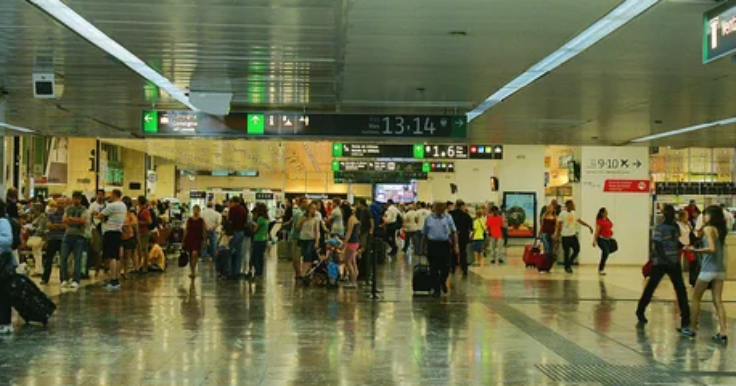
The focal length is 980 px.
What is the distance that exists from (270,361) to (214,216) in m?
13.2

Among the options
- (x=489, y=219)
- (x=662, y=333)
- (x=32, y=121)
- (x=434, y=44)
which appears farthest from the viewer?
(x=489, y=219)

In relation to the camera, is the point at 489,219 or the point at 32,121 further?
the point at 489,219

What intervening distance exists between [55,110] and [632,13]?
1136cm

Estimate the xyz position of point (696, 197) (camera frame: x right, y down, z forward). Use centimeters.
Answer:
(1081, 13, 3213)

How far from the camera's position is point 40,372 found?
363 inches

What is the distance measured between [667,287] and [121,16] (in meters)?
15.6

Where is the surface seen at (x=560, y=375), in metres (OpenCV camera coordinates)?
(1.88, 1.78, 9.57)

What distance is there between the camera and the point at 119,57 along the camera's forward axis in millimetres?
11264

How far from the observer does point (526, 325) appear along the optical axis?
13456mm

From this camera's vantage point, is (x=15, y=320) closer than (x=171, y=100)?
Yes

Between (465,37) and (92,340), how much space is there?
5.57 meters

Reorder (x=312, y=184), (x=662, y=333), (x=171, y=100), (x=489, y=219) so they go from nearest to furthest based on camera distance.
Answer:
(x=662, y=333) < (x=171, y=100) < (x=489, y=219) < (x=312, y=184)

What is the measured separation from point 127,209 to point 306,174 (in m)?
49.6

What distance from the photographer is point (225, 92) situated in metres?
13.8

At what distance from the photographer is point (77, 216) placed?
17217mm

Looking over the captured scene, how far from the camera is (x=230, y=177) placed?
72330 millimetres

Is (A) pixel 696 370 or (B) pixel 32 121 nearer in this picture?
(A) pixel 696 370

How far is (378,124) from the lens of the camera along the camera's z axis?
15227 mm

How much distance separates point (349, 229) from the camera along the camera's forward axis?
18665mm

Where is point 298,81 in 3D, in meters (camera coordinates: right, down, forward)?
(-0.91, -1.46, 12.79)

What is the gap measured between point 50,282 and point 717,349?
12.8 m

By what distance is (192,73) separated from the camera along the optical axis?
1212 cm
